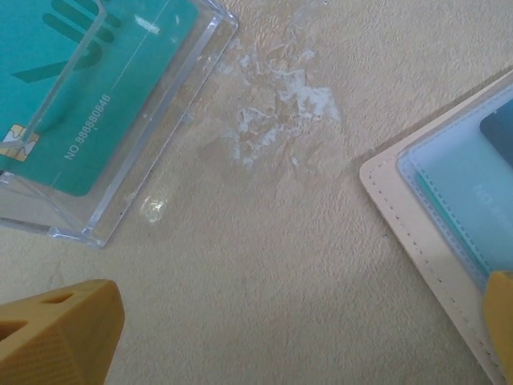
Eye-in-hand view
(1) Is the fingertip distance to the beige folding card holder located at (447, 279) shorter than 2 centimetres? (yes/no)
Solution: No.
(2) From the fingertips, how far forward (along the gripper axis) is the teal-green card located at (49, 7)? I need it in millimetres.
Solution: About 58 millimetres, forward only.
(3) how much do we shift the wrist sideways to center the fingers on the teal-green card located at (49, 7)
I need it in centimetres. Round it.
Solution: Roughly 8 centimetres to the left.
